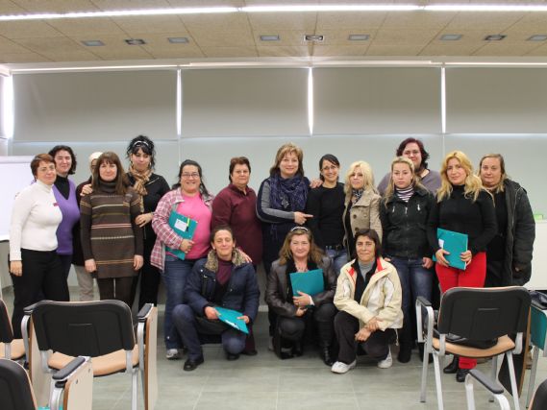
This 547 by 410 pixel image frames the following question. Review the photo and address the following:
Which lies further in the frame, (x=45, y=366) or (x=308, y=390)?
(x=308, y=390)

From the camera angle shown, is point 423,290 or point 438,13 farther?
point 438,13

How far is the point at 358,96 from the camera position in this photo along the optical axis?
675 cm

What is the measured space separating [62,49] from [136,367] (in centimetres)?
454

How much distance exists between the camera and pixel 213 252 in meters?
3.92

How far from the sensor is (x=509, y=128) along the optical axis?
6846 mm

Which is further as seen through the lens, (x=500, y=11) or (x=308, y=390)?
(x=500, y=11)

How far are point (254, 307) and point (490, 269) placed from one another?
5.78 feet

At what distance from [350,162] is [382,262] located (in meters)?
3.32

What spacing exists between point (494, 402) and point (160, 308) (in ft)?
11.5

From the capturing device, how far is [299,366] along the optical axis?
3.83 metres

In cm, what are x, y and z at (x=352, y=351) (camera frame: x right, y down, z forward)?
(57, 107, 372)

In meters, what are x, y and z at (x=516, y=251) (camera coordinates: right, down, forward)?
(1.77, 0.34, 3.74)

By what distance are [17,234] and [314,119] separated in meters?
4.21

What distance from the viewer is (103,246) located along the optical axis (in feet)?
12.6

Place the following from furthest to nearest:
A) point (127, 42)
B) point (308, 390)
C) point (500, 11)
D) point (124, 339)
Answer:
point (127, 42), point (500, 11), point (308, 390), point (124, 339)

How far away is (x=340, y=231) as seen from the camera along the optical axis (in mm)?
4127

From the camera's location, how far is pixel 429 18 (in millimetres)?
4959

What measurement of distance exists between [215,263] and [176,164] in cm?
327

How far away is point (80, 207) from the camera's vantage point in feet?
12.8

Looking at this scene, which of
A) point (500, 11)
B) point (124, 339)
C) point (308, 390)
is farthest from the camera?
point (500, 11)

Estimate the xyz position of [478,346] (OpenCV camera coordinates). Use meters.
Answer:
(1.18, 0.81, 2.96)

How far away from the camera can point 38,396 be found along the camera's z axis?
2771 millimetres
